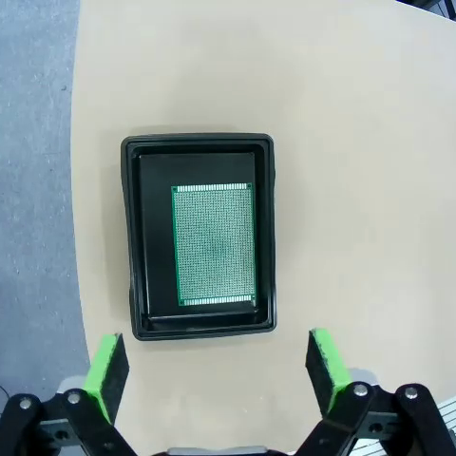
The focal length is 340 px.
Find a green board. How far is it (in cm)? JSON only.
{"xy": [213, 216], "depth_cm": 33.5}
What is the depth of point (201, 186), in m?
0.331
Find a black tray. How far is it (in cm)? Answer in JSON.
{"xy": [158, 161], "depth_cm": 32.4}
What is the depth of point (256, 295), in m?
0.348
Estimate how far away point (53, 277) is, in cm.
115.6
